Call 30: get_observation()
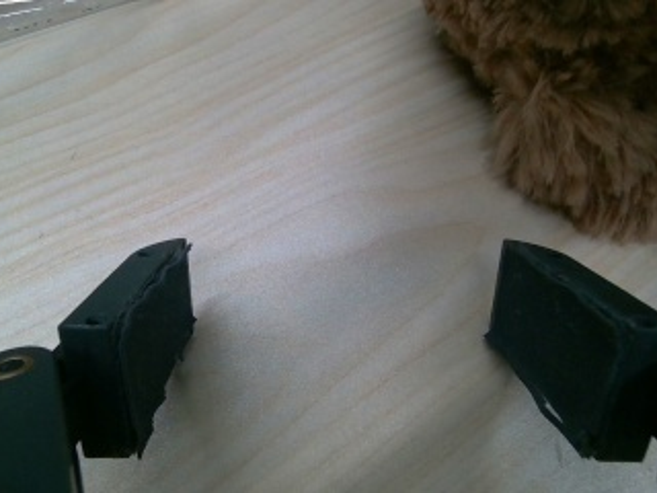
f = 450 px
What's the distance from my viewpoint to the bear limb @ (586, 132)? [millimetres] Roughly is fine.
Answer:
113 millimetres
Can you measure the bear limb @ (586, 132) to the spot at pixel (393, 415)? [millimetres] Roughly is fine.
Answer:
83 millimetres
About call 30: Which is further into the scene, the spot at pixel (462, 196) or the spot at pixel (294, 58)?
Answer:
The spot at pixel (294, 58)
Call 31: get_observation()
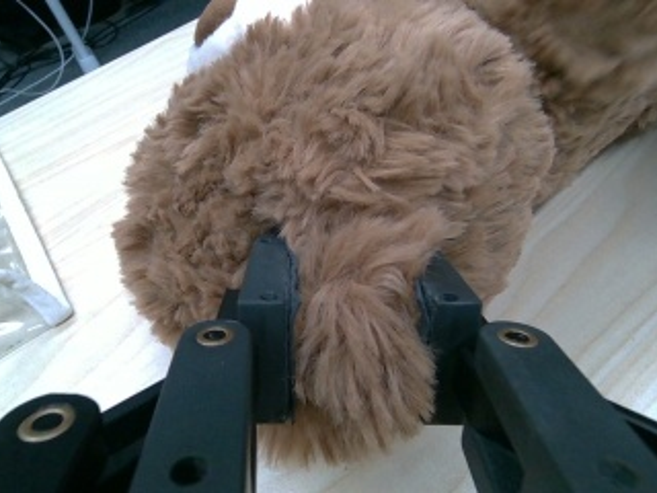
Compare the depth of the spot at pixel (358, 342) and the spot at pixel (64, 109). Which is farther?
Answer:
The spot at pixel (64, 109)
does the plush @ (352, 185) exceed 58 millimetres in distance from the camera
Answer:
Yes
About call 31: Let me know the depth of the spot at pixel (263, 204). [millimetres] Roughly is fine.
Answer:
94 millimetres
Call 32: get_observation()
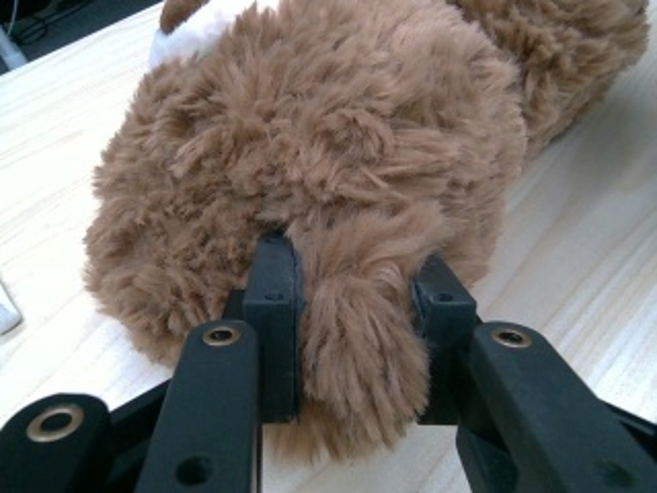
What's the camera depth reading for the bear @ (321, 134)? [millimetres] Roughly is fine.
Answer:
92 millimetres
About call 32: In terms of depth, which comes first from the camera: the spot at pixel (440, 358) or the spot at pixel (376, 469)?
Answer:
The spot at pixel (440, 358)
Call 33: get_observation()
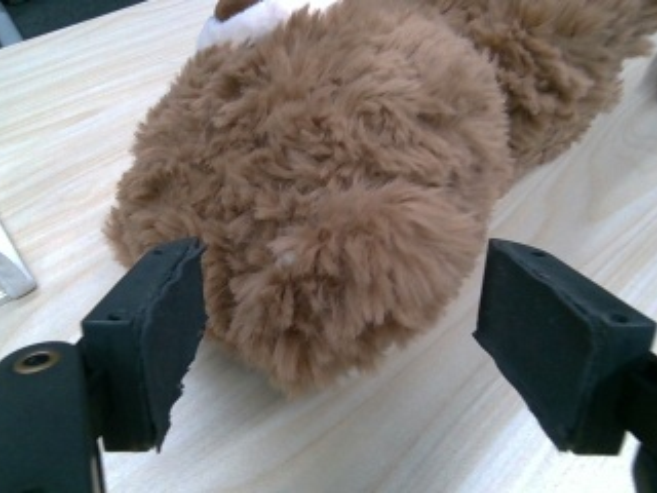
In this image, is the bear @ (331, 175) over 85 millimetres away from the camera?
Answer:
Yes
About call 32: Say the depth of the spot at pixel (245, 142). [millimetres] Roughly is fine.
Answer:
95 millimetres
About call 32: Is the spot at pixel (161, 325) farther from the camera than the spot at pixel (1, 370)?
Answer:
No
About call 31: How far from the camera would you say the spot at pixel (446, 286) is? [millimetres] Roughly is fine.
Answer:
82 millimetres
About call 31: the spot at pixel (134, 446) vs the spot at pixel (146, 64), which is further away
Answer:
The spot at pixel (146, 64)
